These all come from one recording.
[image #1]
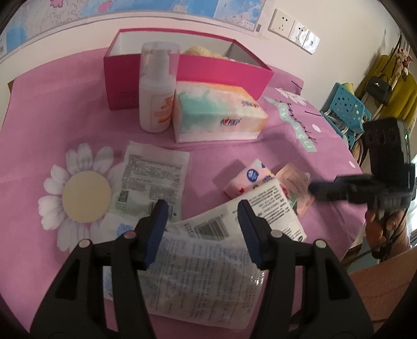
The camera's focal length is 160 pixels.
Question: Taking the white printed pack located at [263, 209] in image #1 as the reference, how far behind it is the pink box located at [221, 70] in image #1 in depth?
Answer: The pink box located at [221, 70] in image #1 sits 3.0 in further back.

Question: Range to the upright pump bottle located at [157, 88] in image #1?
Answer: About 6.2 in from the camera.

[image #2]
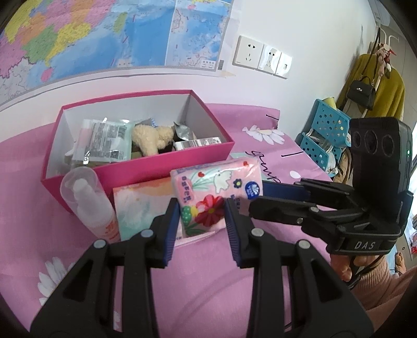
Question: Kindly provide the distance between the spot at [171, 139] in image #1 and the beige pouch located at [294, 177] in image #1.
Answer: Estimated: 7.0 in.

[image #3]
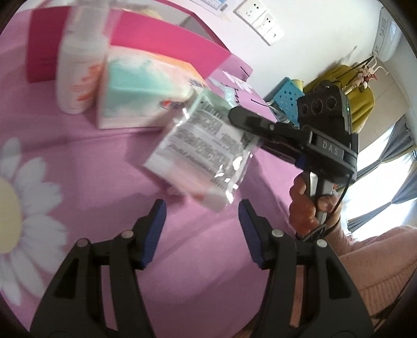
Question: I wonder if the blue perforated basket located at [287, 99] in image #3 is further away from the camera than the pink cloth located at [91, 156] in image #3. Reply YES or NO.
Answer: YES

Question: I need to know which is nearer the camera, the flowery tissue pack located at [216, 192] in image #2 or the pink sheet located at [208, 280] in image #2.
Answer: The flowery tissue pack, I think.

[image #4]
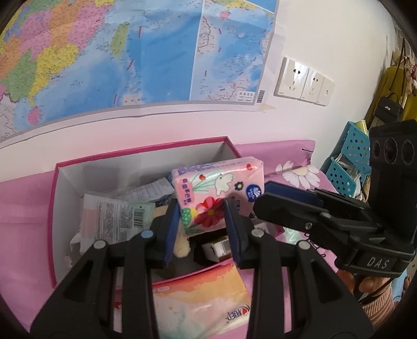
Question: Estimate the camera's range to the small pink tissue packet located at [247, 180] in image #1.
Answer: The small pink tissue packet located at [247, 180] in image #1 sits about 6.4 in away.

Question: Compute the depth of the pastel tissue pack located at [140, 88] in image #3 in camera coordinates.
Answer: Estimated at 4.3 in.

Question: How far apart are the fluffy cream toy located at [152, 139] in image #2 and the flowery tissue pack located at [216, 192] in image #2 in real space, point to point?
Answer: Somewhere around 5.9 in.

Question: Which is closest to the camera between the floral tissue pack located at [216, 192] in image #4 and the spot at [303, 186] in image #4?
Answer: The floral tissue pack located at [216, 192] in image #4 is in front.

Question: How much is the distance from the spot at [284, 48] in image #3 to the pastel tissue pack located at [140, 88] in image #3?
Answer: roughly 27.4 in

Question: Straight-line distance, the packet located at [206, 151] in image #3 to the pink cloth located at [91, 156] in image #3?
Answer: Estimated: 3.8 in.

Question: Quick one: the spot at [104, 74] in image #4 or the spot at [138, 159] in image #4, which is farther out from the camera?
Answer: It's the spot at [138, 159] in image #4.

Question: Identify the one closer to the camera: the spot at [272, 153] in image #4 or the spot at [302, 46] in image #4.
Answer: Pretty sure it's the spot at [302, 46] in image #4.

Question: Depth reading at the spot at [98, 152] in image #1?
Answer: Maybe 6.4 in.

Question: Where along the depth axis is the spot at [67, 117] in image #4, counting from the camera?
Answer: Close to 7.0 in.

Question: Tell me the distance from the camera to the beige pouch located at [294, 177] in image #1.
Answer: I'd estimate 7.8 in.

